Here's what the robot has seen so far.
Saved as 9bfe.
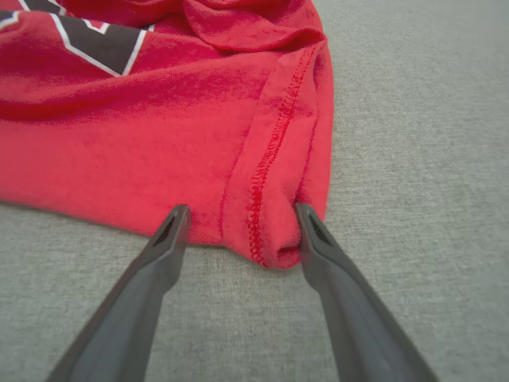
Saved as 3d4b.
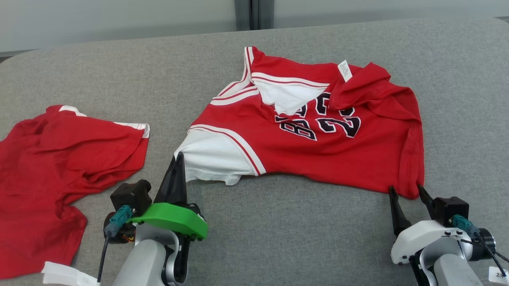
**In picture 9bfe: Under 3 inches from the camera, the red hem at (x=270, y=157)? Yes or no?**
No.

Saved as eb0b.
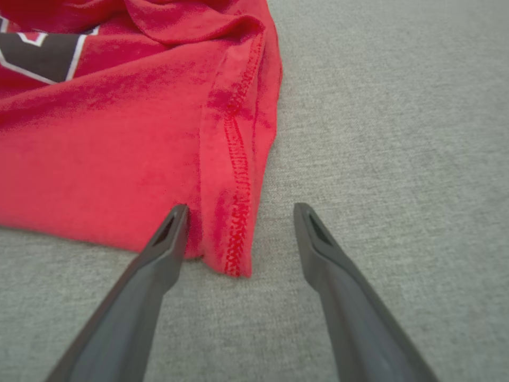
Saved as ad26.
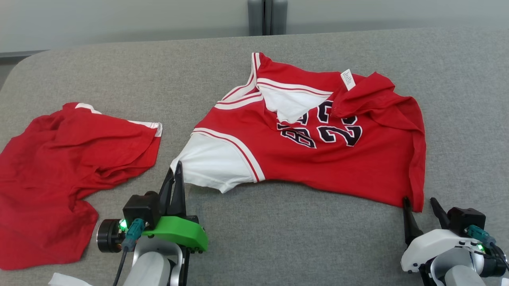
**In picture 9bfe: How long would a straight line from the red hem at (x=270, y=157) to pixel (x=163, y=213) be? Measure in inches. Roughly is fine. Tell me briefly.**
Taking depth into account, the red hem at (x=270, y=157) and pixel (x=163, y=213) are 2 inches apart.

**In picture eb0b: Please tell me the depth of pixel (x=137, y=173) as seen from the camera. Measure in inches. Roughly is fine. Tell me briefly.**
Pixel (x=137, y=173) sits 5 inches from the camera.

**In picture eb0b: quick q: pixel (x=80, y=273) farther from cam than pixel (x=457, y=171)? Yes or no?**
No.

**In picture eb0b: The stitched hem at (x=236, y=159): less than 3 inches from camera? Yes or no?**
No.

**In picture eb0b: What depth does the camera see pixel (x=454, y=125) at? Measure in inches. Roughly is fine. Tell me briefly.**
The distance from the camera to pixel (x=454, y=125) is 6 inches.

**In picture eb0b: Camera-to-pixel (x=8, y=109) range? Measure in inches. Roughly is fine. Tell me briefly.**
The z-distance from the camera to pixel (x=8, y=109) is 5 inches.

